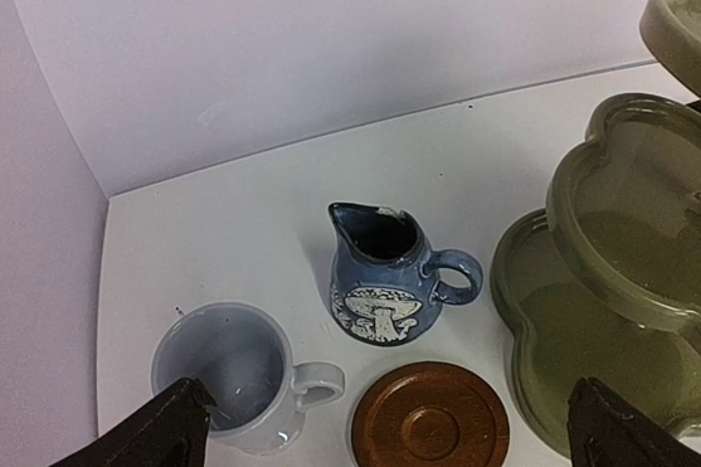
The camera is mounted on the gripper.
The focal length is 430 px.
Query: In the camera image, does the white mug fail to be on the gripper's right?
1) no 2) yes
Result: 2
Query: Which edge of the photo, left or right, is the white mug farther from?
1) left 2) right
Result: 2
